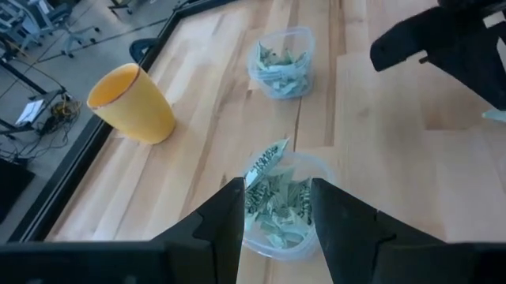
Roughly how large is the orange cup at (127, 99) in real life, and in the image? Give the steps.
Physical size ~ 12.4 cm
Endpoints: (104, 76), (165, 138)
Size in pixels = sqrt((165 - 104)**2 + (138 - 76)**2) = 87 px
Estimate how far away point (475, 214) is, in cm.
19.7
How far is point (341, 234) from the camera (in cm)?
7.6
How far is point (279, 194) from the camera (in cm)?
21.9
